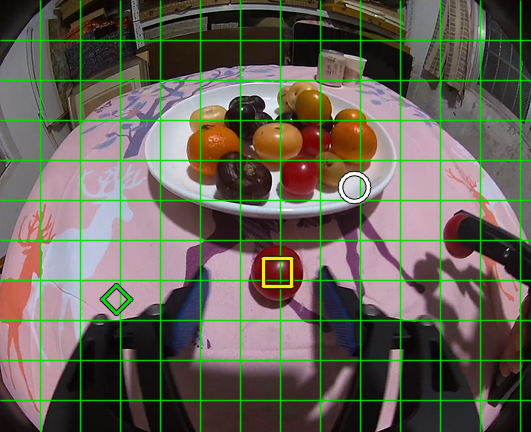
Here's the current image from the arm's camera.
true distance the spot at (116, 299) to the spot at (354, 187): 20.7 cm
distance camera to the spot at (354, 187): 16.1 cm
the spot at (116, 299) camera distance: 10.8 cm
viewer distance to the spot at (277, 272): 10.5 cm
